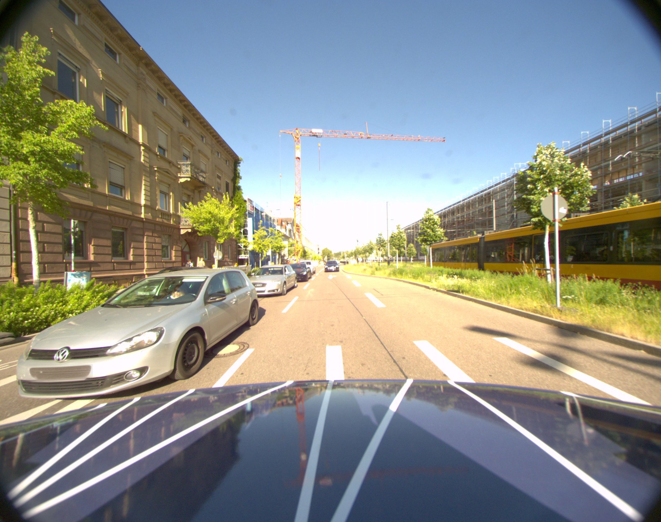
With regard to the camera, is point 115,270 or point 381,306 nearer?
point 381,306

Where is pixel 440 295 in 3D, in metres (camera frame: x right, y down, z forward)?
(4.52, 1.31, 9.70)

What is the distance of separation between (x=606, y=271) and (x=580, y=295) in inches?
198

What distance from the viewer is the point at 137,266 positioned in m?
14.4

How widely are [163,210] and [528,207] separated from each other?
851 inches

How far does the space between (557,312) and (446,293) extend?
4514 mm

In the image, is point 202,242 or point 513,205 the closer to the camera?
point 513,205

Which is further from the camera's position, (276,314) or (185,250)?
(185,250)

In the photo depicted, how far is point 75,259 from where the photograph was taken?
36.8 ft

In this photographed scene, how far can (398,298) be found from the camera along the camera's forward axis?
9702 mm

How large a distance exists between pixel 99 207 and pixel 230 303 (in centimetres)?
1321

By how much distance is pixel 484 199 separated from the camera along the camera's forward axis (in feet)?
229

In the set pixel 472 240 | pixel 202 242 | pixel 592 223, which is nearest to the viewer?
pixel 592 223

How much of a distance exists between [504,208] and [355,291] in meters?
64.7

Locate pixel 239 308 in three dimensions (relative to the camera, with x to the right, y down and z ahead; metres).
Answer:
(-1.90, 0.93, 4.77)

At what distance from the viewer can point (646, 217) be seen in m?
7.96

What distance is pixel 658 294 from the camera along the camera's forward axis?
7669 mm

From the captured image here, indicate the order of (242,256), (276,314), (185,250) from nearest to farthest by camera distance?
(276,314), (185,250), (242,256)

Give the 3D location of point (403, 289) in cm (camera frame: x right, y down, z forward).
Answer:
(367, 135, 1198)

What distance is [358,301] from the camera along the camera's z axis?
921 cm

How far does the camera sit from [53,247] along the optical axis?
33.1 ft

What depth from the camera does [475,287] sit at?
396 inches

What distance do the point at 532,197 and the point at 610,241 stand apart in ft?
20.0
